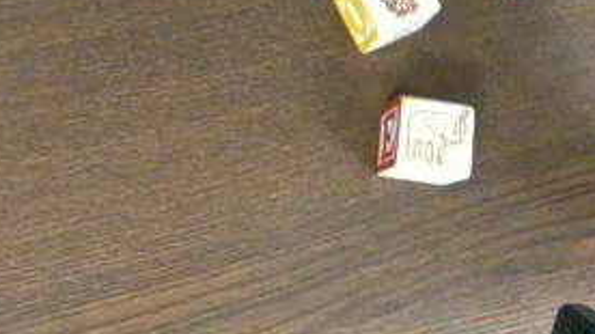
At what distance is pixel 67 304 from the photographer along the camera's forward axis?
0.285 m

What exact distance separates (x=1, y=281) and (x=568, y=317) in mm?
242

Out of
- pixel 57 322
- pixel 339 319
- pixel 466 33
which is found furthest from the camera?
pixel 466 33

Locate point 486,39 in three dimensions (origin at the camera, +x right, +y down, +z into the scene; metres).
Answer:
(0.086, -0.059, 0.333)

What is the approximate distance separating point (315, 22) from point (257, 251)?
0.106 m

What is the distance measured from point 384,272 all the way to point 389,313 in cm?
1.7

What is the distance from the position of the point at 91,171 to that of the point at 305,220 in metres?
0.094

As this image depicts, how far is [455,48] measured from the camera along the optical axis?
1.082 ft

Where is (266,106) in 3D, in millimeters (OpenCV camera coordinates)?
(-14, -27, 310)

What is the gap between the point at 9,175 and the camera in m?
0.287

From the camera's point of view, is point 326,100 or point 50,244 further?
point 326,100

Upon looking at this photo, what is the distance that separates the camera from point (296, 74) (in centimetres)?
31.5

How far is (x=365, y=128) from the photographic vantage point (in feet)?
1.040

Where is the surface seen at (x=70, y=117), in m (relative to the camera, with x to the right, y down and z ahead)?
(-0.099, -0.021, 0.295)

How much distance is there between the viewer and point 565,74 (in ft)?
1.105

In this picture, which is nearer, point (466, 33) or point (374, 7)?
point (374, 7)

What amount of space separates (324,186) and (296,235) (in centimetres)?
2.5

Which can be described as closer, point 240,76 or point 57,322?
point 57,322

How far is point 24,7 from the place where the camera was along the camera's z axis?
0.298 metres

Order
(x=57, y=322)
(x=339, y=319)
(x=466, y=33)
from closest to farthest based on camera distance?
(x=57, y=322) < (x=339, y=319) < (x=466, y=33)

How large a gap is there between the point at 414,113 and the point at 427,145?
1.4 cm

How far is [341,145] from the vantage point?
314 mm

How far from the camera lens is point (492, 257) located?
1.046 feet
